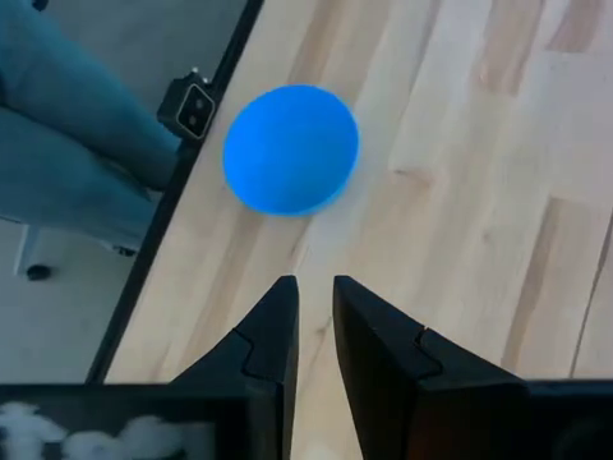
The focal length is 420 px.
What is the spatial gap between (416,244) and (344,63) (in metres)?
0.19

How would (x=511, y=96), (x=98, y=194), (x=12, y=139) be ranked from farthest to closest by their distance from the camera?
(x=98, y=194) → (x=12, y=139) → (x=511, y=96)

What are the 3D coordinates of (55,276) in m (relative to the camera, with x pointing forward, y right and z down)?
(1.462, -0.917, 0.170)

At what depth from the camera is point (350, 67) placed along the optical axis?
1.340ft

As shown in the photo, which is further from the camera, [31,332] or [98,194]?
[31,332]

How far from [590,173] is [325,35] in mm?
271

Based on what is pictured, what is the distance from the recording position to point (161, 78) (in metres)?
1.51

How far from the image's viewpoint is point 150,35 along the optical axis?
5.201 feet

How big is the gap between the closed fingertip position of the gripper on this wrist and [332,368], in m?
0.25

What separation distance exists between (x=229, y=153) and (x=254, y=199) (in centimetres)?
4.7

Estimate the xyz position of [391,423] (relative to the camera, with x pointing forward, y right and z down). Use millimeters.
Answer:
(73, 15, 33)

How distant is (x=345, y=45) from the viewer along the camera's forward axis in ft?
1.36

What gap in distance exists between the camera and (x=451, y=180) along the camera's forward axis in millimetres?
359

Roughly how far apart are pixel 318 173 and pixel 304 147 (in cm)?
3.0

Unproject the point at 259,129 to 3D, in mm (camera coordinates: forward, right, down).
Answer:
(387, -44, -94)

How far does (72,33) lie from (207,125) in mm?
1722

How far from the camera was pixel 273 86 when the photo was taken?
0.42m

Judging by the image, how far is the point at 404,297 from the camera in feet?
1.13

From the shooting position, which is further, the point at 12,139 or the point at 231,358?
the point at 12,139

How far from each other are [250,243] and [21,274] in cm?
146.7

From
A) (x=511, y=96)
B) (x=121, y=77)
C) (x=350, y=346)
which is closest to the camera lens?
(x=350, y=346)

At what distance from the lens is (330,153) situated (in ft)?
1.24

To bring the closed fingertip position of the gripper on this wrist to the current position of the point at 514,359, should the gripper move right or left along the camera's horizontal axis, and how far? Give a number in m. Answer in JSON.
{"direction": "right", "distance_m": 0.149}

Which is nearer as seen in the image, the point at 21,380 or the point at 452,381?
the point at 452,381

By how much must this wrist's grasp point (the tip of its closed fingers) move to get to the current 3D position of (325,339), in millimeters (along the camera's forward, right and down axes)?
(242, 11, 74)

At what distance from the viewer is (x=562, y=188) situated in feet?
1.11

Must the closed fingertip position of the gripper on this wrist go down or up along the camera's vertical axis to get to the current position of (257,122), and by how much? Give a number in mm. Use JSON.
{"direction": "up", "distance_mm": 117}
